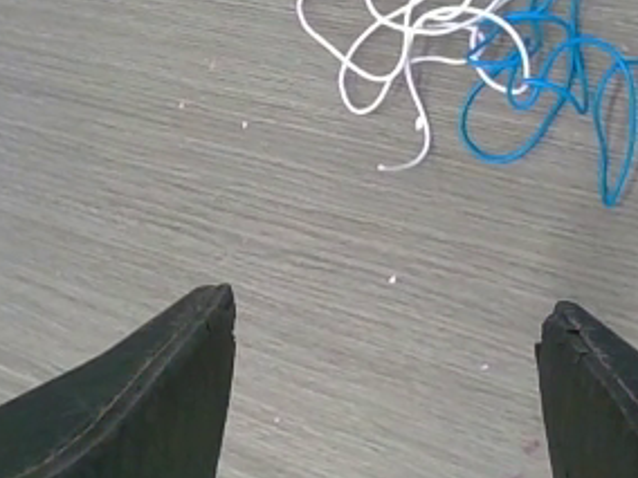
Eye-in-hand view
measured depth of the spot at (144, 456)	10.4cm
straight-line distance the spot at (115, 207) to the spot at (135, 162)	2.3cm
less depth (the spot at (416, 120) vs the spot at (115, 207))	the spot at (416, 120)
closer to viewer the spot at (135, 162) vs the spot at (488, 221)	the spot at (488, 221)
